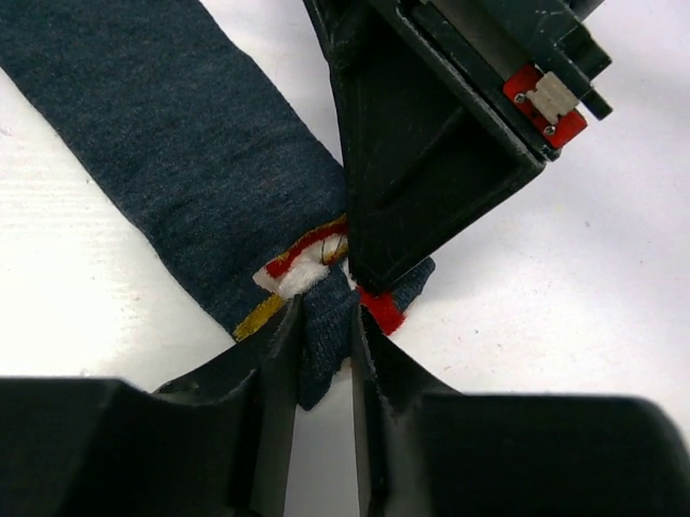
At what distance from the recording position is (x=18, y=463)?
30mm

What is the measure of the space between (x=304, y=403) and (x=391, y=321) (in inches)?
1.70

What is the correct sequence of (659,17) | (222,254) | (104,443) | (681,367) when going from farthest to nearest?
1. (659,17)
2. (681,367)
3. (222,254)
4. (104,443)

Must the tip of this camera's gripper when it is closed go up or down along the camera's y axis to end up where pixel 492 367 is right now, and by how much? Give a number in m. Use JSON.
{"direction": "down", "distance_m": 0.029}

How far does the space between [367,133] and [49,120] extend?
0.113 m

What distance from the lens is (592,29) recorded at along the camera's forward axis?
303 mm

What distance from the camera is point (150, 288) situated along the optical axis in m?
0.143

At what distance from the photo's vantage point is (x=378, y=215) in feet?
0.451

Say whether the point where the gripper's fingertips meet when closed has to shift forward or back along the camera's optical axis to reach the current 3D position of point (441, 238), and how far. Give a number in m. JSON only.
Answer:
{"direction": "back", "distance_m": 0.020}

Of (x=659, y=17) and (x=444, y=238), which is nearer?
(x=444, y=238)

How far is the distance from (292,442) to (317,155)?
11.5 centimetres

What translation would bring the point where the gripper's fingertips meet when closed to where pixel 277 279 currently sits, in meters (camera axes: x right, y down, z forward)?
(-0.018, -0.011, 0.006)

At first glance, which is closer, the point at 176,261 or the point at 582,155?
the point at 176,261

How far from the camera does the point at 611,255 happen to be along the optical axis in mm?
236

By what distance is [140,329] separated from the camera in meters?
0.138

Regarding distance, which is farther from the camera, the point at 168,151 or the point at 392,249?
the point at 168,151

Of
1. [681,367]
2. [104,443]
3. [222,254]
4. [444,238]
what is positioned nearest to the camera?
[104,443]

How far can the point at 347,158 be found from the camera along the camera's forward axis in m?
0.132

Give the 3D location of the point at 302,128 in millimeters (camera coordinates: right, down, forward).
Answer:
(-18, -58, 184)

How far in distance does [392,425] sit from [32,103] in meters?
0.169

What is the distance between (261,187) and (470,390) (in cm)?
12.1

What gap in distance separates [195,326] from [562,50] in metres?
0.131

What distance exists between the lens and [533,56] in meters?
0.093

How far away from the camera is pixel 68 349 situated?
129 mm

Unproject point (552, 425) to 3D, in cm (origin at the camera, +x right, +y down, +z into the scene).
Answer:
(1.6, 1.3, 3.2)

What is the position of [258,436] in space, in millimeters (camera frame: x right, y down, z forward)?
(-17, 35, 84)

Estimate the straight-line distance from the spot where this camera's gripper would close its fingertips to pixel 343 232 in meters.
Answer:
0.033
